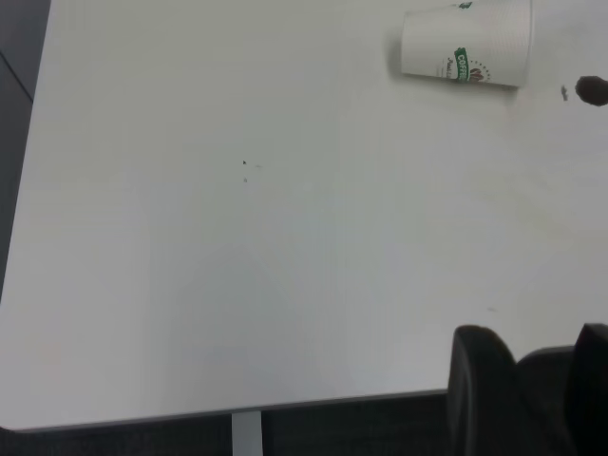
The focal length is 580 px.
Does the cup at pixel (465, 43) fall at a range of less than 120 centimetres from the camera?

yes

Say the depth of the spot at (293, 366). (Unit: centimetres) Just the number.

47.7

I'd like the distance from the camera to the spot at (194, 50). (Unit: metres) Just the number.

0.643

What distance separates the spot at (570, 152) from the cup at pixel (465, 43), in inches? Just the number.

5.7

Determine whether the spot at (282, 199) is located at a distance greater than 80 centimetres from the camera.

no

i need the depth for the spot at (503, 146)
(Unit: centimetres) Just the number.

56.8

